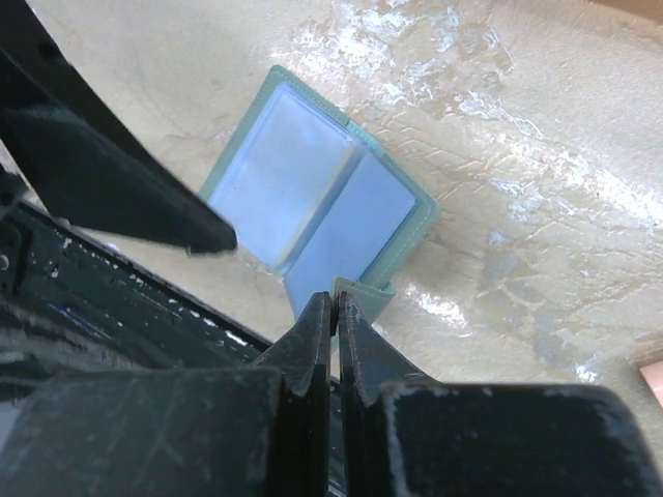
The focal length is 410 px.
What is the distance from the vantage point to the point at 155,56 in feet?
0.894

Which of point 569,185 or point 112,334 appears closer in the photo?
point 569,185

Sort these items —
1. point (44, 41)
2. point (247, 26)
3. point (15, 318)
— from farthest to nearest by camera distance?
point (15, 318) > point (247, 26) > point (44, 41)

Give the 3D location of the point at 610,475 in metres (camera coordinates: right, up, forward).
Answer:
(0.019, -0.016, 0.029)

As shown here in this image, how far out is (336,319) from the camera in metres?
0.126

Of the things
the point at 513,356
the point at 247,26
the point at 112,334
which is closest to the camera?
the point at 513,356

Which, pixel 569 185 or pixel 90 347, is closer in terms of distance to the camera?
pixel 569 185

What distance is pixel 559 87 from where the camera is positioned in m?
0.197

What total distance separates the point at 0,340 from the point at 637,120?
1.648 feet

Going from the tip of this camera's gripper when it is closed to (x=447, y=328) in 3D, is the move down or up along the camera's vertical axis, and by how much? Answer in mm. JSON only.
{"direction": "down", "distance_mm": 25}

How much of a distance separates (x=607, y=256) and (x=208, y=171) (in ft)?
0.784

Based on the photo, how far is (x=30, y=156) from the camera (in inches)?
5.25

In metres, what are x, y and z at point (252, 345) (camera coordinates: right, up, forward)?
(-0.060, -0.062, 0.280)

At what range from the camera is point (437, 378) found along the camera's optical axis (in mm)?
241

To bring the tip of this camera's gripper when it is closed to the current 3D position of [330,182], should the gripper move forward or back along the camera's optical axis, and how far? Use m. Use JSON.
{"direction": "forward", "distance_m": 0.079}

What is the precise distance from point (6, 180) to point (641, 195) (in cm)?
27.1

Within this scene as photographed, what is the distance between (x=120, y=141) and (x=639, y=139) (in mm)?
220

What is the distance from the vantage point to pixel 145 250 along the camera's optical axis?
0.989 ft

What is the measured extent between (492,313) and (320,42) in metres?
0.182

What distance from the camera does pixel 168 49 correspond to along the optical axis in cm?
26.8

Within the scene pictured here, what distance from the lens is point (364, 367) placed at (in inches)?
3.23

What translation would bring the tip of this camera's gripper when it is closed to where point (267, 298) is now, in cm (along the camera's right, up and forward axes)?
(-4.7, -1.1, 12.3)

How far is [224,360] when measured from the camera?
288 mm

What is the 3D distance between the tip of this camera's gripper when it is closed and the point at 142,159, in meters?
0.081

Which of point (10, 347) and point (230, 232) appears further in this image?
point (10, 347)

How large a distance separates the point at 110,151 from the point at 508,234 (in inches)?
7.30

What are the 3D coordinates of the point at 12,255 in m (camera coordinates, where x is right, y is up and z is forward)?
(-0.274, 0.000, 0.338)
